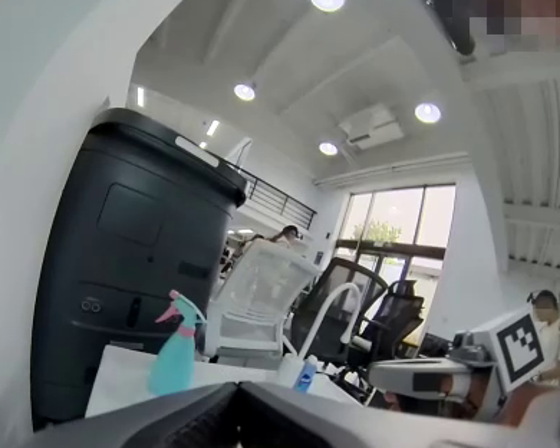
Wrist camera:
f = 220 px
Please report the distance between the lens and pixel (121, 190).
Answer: 444 millimetres
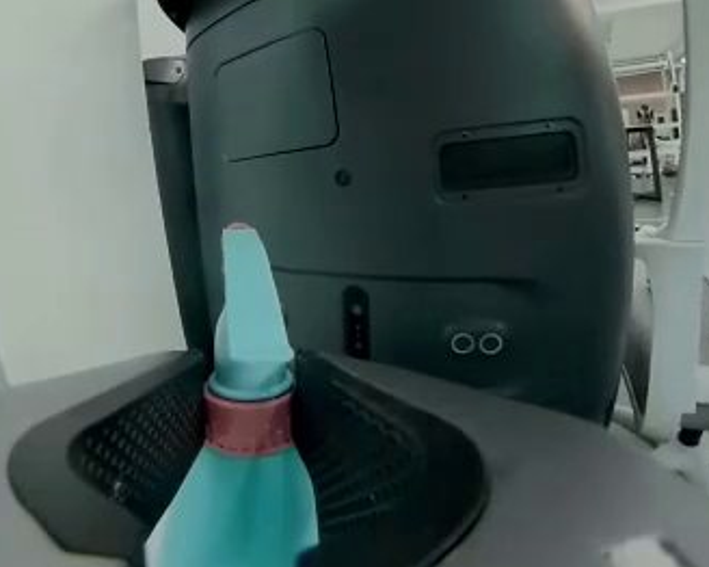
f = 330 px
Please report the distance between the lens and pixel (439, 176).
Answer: 277 millimetres
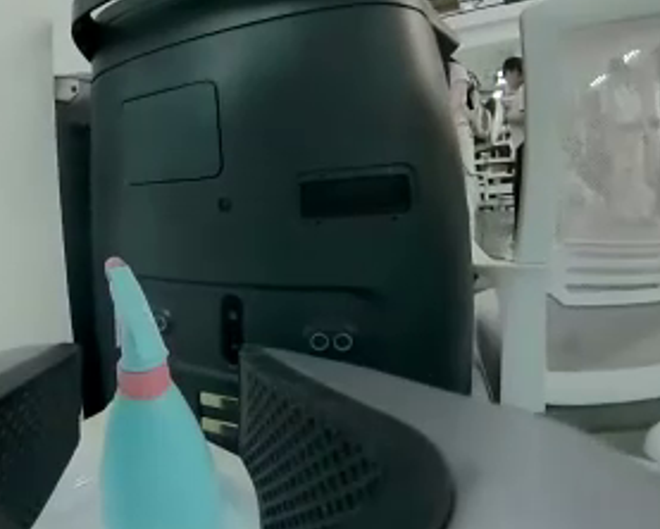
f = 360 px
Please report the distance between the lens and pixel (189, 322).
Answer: 448 millimetres
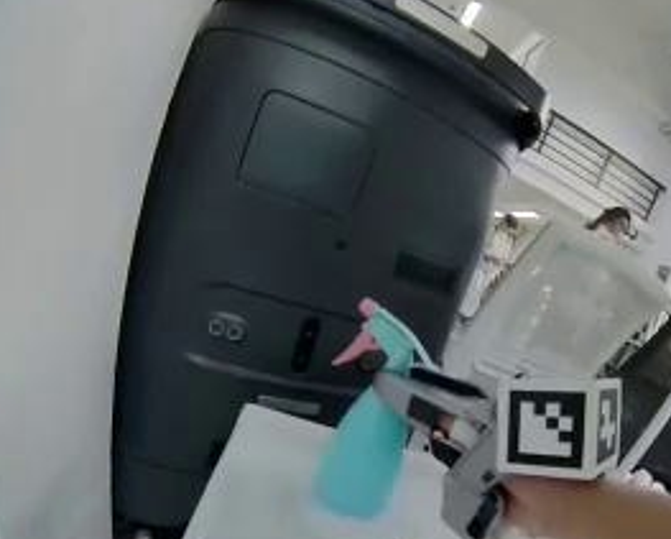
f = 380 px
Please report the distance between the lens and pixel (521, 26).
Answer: 5045 millimetres
